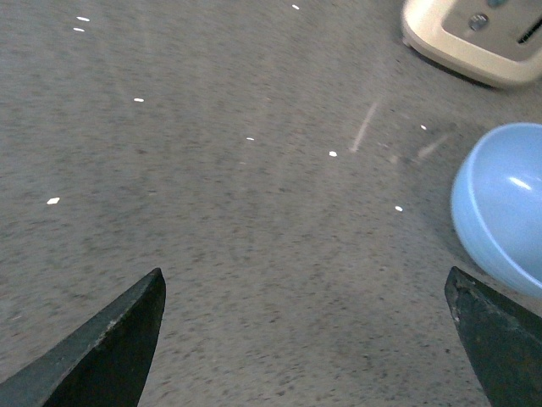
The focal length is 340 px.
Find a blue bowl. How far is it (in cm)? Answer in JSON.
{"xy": [497, 184], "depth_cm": 29.4}
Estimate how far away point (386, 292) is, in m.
0.25
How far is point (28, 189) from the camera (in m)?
0.24
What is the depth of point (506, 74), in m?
0.32
